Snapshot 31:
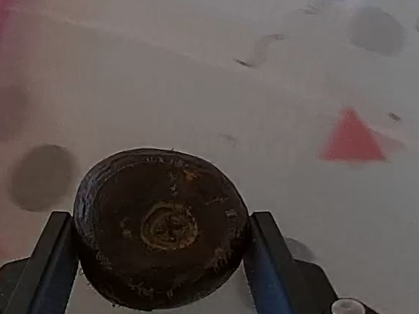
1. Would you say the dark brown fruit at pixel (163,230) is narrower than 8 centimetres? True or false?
true
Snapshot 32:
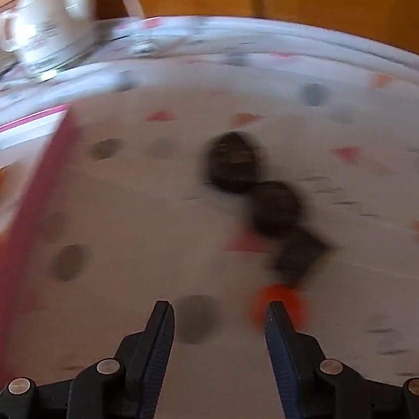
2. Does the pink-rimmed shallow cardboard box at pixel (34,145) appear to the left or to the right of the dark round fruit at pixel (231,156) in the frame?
left
